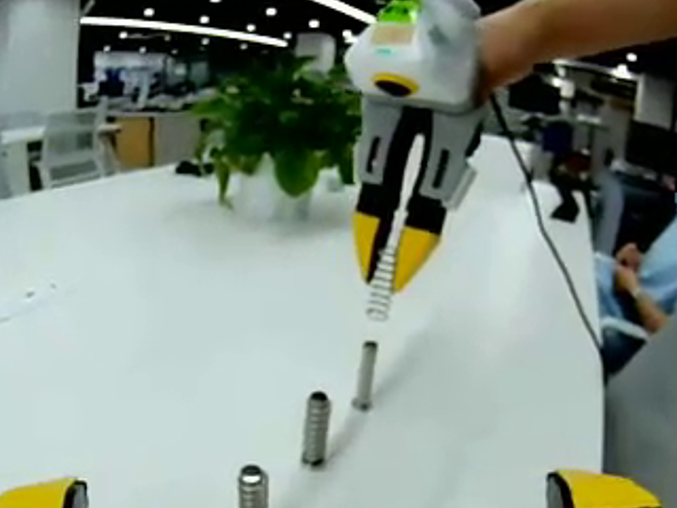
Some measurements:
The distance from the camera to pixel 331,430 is 32.0 centimeters.
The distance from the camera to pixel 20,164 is 221.7 centimeters.
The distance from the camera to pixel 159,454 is 27.3 centimeters.
